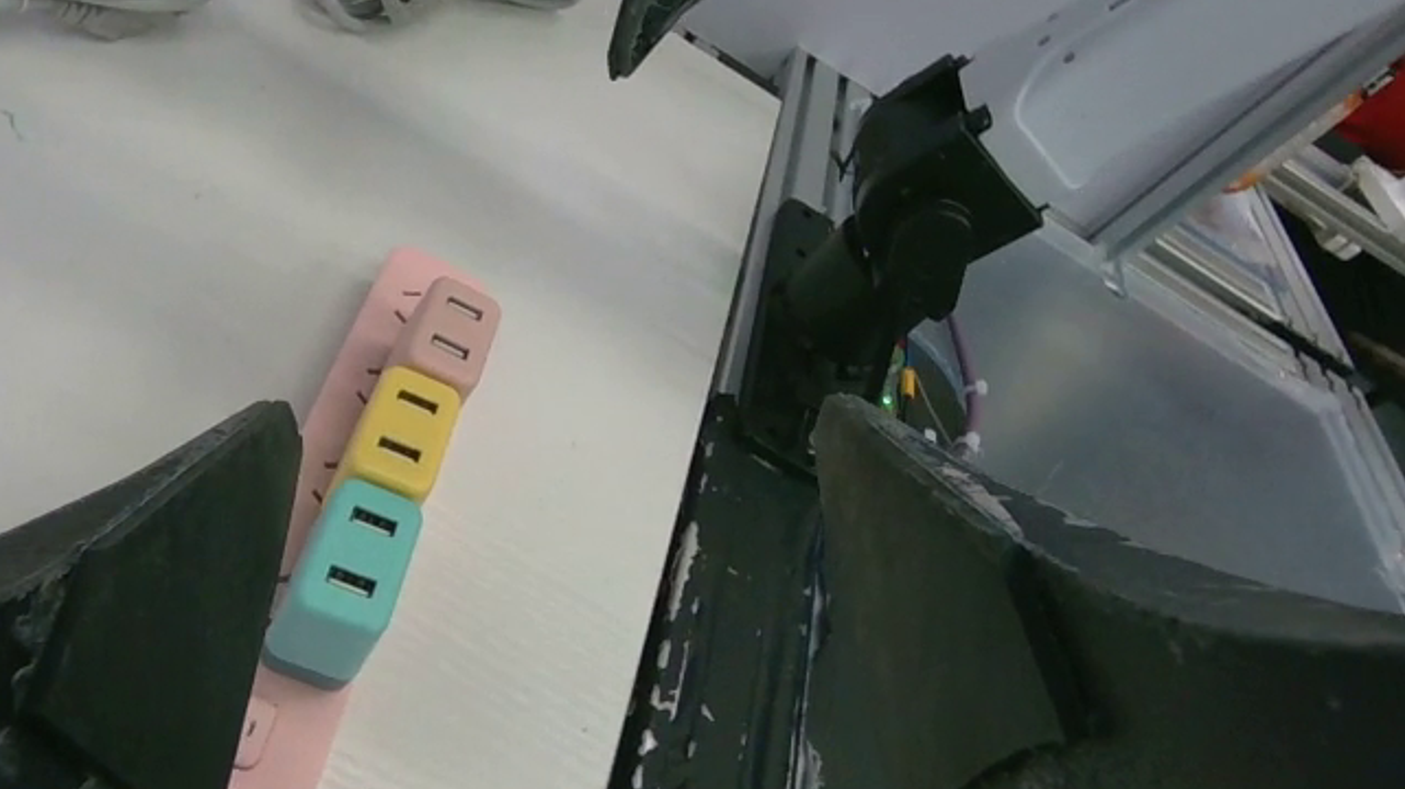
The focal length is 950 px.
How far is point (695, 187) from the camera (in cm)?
55.2
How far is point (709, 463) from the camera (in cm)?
41.9
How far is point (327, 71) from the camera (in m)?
0.468
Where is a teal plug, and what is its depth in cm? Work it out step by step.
Location: (332, 623)
Edges: (306, 681), (387, 491)
Size in pixels = sqrt((387 - 306)^2 + (681 - 491)^2) = 207 px
Physical size ≈ 5.4 cm
Depth = focal length * physical size / size in pixels = 950 * 5.4 / 207 = 24.8 cm
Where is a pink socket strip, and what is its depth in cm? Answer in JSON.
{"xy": [292, 717], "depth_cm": 25.4}
